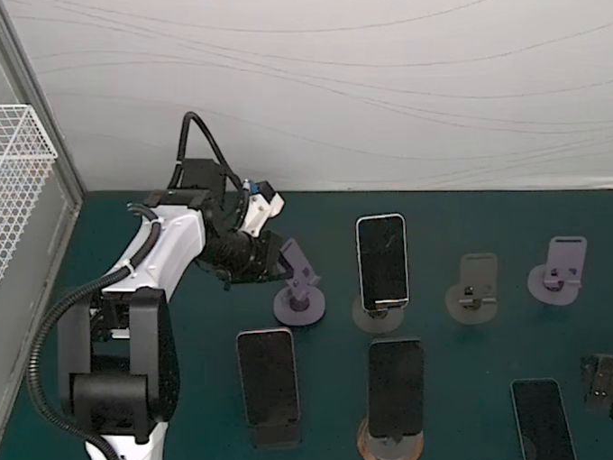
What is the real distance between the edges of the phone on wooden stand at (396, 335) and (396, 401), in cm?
9.2
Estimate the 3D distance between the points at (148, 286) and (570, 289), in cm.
72.3
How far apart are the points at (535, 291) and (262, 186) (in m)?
0.483
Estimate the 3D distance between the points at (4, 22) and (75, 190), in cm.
34.4
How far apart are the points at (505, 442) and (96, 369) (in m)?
0.572
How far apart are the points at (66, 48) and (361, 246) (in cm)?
56.0
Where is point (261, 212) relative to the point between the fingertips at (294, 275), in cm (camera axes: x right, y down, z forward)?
-4.2, -9.3, -4.9
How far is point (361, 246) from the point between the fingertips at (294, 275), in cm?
11.4
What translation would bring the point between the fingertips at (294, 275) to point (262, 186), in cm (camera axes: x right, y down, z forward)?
-4.2, -13.2, -3.9
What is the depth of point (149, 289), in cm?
61.1
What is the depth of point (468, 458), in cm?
91.0
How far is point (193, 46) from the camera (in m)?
1.040
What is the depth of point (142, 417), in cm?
59.1
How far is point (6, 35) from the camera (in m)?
0.996
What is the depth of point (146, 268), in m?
0.643
